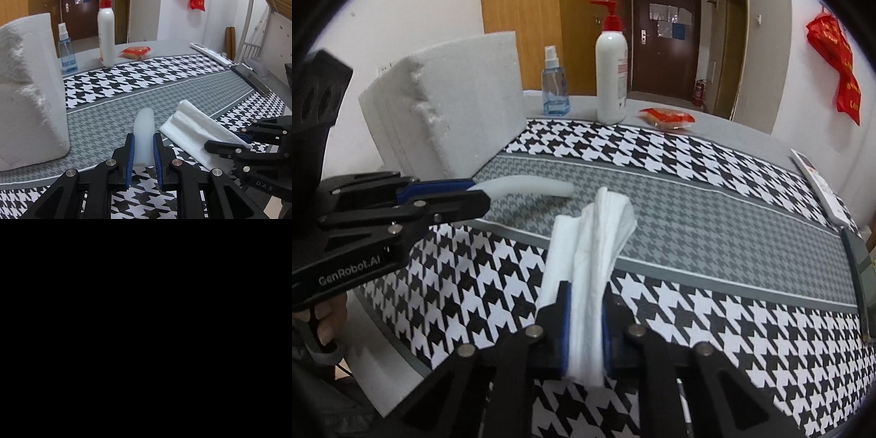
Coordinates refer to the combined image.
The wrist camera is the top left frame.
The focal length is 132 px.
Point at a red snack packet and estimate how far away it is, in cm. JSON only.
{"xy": [135, 52], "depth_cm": 34.5}
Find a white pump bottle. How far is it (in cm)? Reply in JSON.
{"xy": [106, 33], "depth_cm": 25.2}
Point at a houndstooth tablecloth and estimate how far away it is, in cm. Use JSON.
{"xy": [121, 82], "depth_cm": 26.6}
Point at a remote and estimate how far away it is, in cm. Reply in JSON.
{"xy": [210, 54], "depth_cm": 41.4}
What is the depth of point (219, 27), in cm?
154.0
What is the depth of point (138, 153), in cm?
11.5
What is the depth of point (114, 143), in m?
0.17
